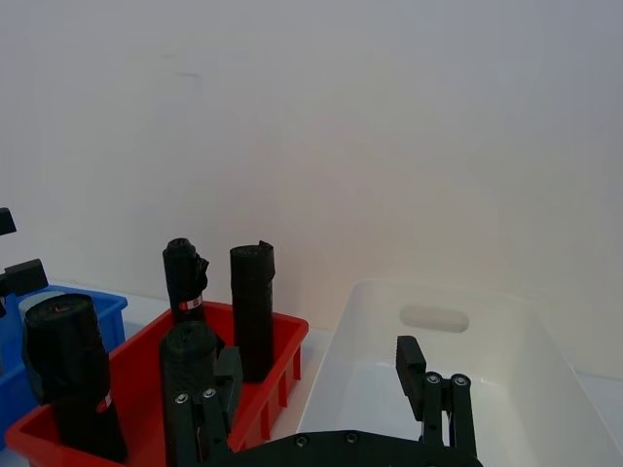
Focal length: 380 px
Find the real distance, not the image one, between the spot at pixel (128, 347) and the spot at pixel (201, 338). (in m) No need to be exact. ~0.20 meters
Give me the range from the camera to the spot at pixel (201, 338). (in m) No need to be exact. ~0.26 meters
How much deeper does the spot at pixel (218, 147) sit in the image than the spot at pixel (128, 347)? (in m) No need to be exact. ~0.12 meters
